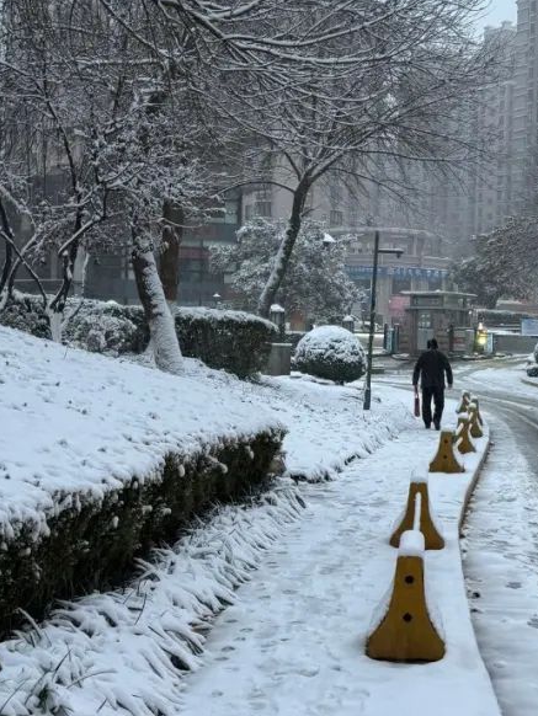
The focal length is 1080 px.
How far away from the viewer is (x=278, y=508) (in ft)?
33.0

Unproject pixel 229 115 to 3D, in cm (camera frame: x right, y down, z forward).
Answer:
(-38, -244, 1094)

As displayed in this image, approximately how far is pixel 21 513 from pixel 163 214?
44.3ft

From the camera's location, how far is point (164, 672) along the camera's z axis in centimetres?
541

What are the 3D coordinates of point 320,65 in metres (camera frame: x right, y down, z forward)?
(0.40, -2.24, 8.27)

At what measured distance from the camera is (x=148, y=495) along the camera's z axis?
21.4ft

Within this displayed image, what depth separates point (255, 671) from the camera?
566 centimetres

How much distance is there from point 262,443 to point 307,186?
1425cm

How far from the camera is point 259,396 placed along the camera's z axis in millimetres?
18287

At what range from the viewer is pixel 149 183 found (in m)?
14.9

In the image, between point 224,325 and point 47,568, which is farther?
point 224,325

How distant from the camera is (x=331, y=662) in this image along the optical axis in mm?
5783

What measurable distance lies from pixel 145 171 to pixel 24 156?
2.76 metres

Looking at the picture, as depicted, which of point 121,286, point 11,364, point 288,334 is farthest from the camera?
point 121,286

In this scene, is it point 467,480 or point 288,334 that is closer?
point 467,480

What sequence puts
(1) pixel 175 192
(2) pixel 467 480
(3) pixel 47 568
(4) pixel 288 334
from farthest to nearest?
(4) pixel 288 334, (1) pixel 175 192, (2) pixel 467 480, (3) pixel 47 568

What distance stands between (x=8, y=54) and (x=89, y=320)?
557cm

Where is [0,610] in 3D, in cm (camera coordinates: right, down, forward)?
(-111, 105, 468)

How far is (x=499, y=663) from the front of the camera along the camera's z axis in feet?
19.3

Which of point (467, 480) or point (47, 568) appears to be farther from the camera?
point (467, 480)

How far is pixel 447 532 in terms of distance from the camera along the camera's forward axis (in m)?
9.19

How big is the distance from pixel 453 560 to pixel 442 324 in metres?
57.4

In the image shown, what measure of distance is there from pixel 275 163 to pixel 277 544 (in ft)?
56.6
